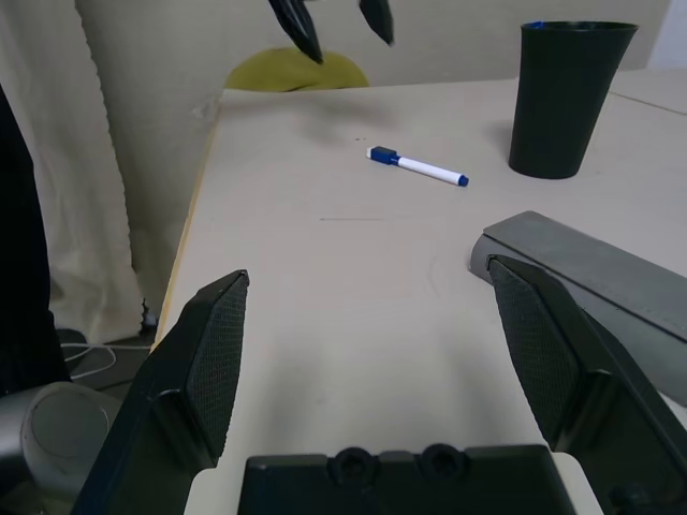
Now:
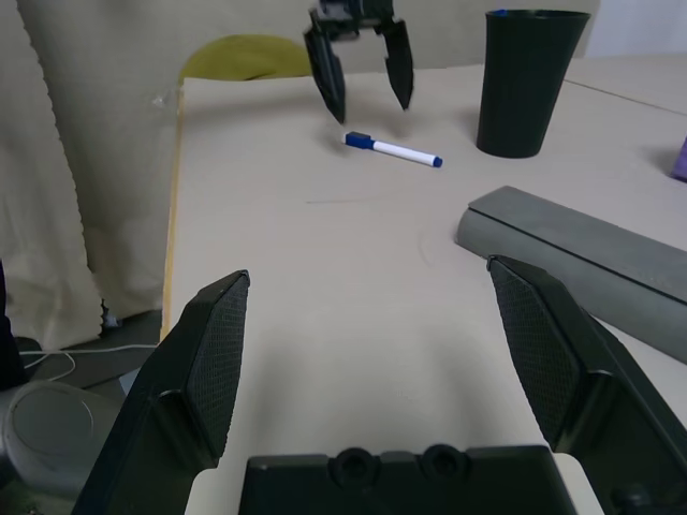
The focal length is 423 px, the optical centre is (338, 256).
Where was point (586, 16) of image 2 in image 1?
[634, 28]
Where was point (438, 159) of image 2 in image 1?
[464, 178]
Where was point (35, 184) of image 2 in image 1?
[89, 186]
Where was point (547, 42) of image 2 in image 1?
[587, 56]
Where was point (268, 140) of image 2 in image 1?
[294, 153]
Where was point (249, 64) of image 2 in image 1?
[291, 75]
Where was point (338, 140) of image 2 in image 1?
[363, 154]
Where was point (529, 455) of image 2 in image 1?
on the gripper
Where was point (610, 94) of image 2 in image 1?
[668, 109]
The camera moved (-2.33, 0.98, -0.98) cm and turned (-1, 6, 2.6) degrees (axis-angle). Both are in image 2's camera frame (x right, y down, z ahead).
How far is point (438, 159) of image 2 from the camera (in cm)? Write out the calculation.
Same point in image 1: (464, 178)
Lens distortion: small
With the camera's turn undone = (464, 178) rotated by (1, -6, -2.6) degrees = (414, 168)
Parallax in x = 414 - 438 = -24 px
Pixels from centre = 414 - 338 = 76 px
Depth = (focal length * move right - pixels from centre * move ahead) / parallax = (423 * (-2.33) - 76 * (-0.98)) / (-24) = (-985.59 - (-74.48)) / (-24) = -911.11 / (-24) = 38.0 cm
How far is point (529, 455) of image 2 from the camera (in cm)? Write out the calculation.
Same point in image 1: it moves with the camera, so can't triangulate
Depth: about 6.2 cm
